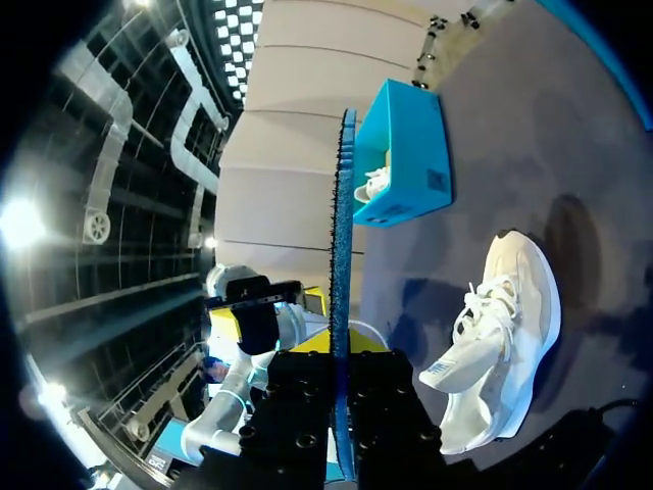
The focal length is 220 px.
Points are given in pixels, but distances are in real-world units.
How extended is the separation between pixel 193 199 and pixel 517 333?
18.797 feet

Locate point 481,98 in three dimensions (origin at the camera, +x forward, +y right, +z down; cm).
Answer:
(26.2, 26.3, -28.7)

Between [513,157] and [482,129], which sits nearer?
[513,157]

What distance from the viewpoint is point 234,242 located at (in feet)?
5.966

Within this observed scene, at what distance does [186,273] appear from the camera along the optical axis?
4404mm

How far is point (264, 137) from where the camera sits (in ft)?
5.678

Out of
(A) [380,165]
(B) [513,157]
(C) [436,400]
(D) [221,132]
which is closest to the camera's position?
(B) [513,157]

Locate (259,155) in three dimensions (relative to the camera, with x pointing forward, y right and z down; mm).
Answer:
(1669, -721, -842)

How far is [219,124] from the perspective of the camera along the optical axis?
13.645 feet

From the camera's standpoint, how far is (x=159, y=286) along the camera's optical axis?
341.2 centimetres

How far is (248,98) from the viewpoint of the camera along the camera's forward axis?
5.526ft

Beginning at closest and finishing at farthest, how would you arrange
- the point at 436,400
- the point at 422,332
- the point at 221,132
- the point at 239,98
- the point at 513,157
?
the point at 513,157
the point at 436,400
the point at 422,332
the point at 239,98
the point at 221,132

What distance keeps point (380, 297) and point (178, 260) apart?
17.182 feet

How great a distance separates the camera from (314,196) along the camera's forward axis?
5.964 feet

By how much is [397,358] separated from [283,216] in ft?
6.099

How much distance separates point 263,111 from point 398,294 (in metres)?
2.257

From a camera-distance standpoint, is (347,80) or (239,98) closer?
(347,80)

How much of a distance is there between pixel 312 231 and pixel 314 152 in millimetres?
719

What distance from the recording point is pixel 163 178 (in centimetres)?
307.9

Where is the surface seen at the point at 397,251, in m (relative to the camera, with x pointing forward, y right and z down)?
(0.624, 0.167, 0.002)

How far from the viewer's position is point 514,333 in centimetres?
15.1

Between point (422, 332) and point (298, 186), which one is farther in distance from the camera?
point (298, 186)

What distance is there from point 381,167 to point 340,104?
168.7 centimetres
